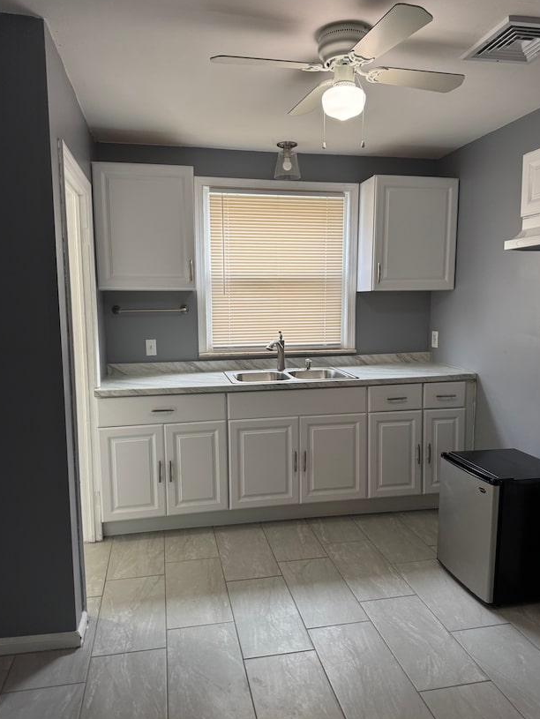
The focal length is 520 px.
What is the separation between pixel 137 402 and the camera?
2953 millimetres

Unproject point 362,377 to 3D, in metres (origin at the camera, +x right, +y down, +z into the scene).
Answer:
(0.58, 0.11, 3.27)

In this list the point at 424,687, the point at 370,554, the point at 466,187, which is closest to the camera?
the point at 424,687

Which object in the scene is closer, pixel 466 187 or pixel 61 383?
pixel 61 383

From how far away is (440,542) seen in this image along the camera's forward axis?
2670 millimetres

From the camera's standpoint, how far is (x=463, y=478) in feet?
8.10

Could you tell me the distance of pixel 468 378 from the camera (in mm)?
3318

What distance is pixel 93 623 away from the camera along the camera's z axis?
225 cm

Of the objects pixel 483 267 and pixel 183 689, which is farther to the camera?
pixel 483 267

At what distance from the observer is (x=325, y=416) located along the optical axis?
125 inches

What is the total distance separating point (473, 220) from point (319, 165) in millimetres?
1096

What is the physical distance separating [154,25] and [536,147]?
6.63 ft

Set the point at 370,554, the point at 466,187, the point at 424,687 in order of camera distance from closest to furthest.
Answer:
the point at 424,687 < the point at 370,554 < the point at 466,187

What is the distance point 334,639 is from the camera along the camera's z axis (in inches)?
83.5

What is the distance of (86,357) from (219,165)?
1.56 meters

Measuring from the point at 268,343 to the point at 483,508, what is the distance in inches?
72.5

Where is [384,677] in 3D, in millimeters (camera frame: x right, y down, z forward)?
(418, 1163, 1904)

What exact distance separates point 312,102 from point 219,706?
90.5 inches

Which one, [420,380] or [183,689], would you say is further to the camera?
[420,380]

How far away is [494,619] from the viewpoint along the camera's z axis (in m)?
2.25

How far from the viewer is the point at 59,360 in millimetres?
1972

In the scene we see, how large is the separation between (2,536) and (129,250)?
1766 mm

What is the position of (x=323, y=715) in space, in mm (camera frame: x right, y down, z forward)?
(178, 1184, 1729)
